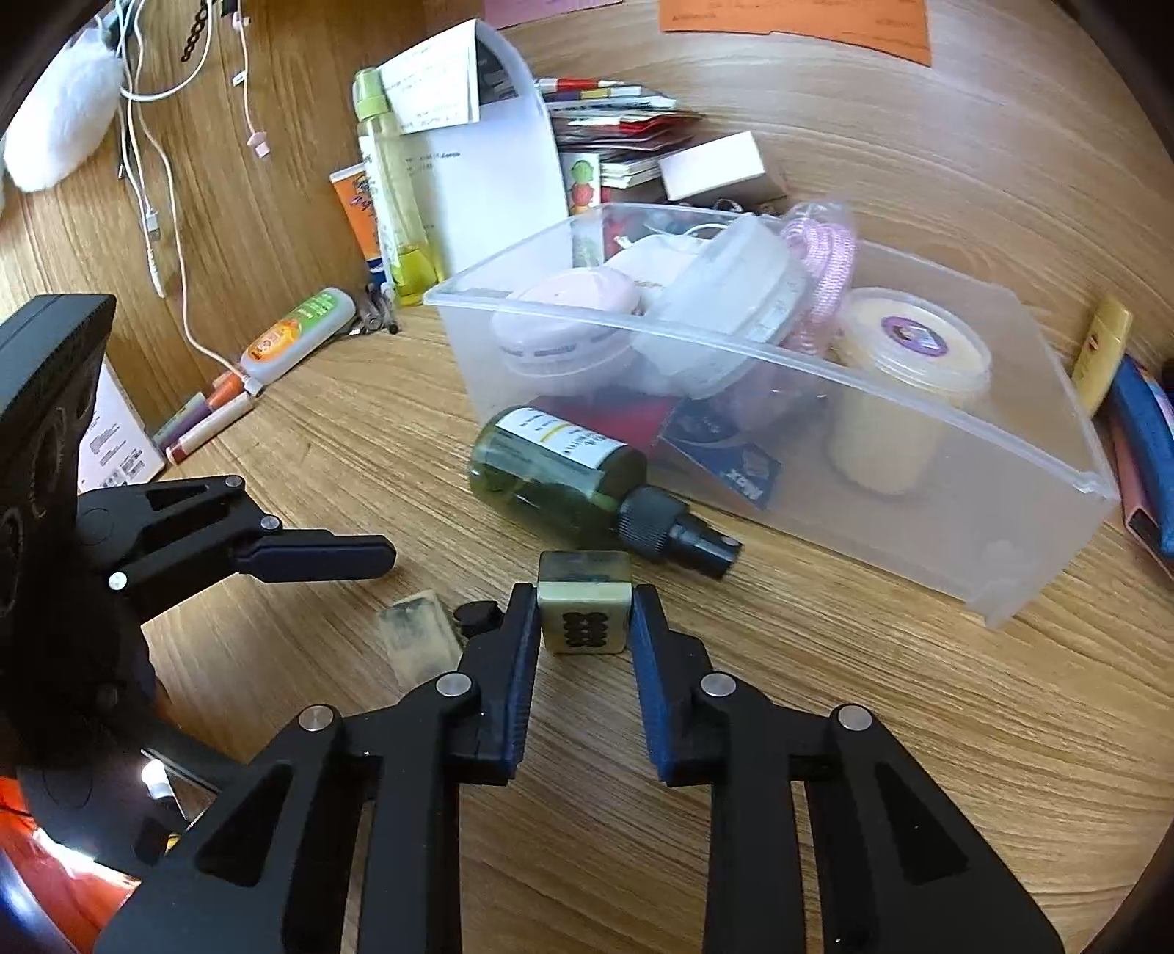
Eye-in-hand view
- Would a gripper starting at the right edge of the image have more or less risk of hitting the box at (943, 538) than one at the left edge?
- More.
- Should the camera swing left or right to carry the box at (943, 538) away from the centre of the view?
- Left.
